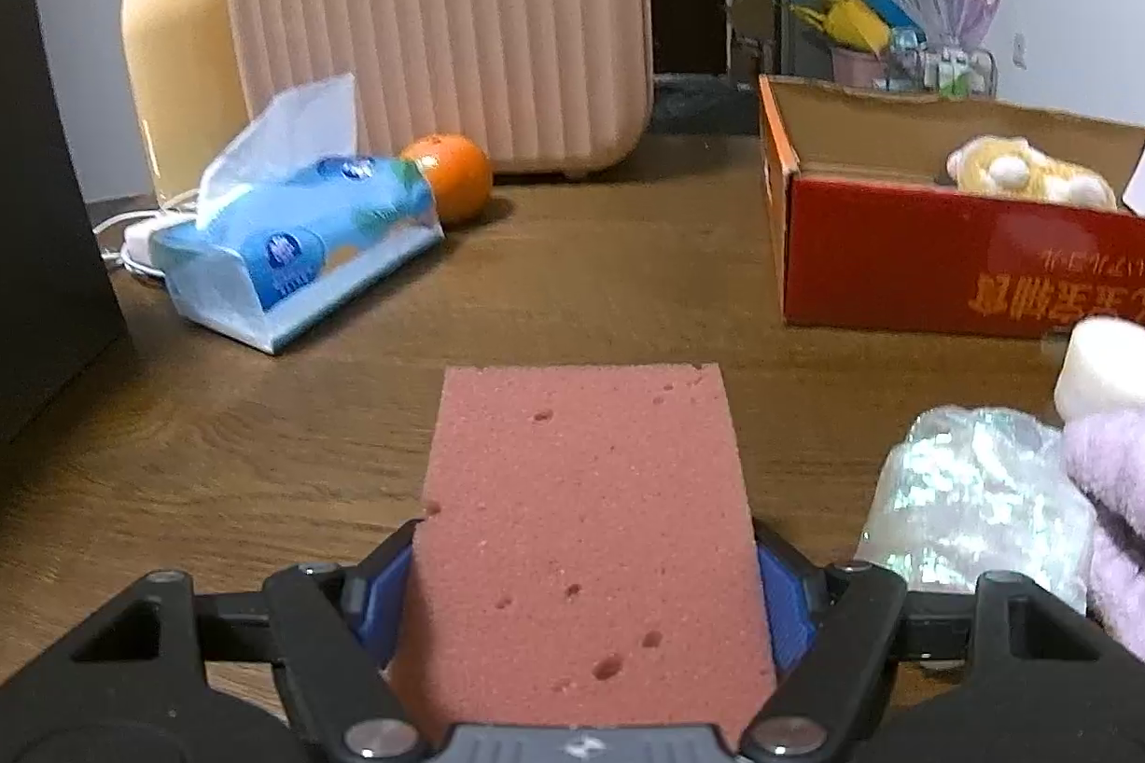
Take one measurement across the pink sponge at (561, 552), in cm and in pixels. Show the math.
Physical span ≈ 6.5 cm
Edge pixels: (415, 549), (755, 556)
Span in the image = √((755 - 415)² + (556 - 549)²) = 340 px
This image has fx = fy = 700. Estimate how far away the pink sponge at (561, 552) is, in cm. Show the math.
Distance = focal length × physical span / span in the image = 700 × 6.5 / 340 = 13.4 cm
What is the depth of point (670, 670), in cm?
11.1
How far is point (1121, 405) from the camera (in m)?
0.20
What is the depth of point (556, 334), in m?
0.32
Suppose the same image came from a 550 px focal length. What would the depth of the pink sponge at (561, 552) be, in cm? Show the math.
Distance = focal length × physical span / span in the image = 550 × 6.5 / 340 = 10.5 cm
